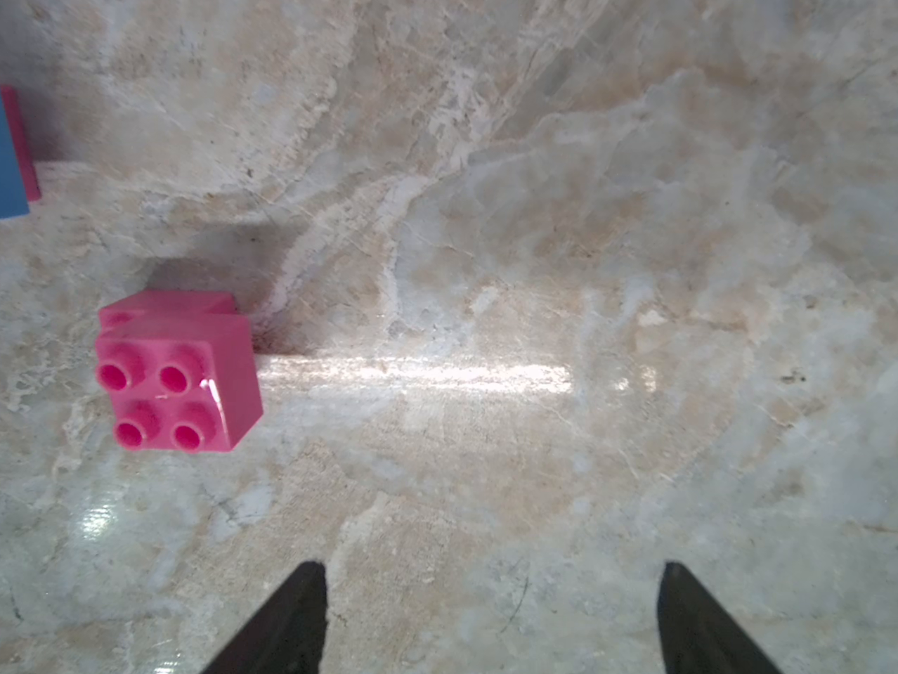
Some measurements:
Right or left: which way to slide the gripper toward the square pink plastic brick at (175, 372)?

left

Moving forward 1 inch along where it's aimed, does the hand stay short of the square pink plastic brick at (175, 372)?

yes

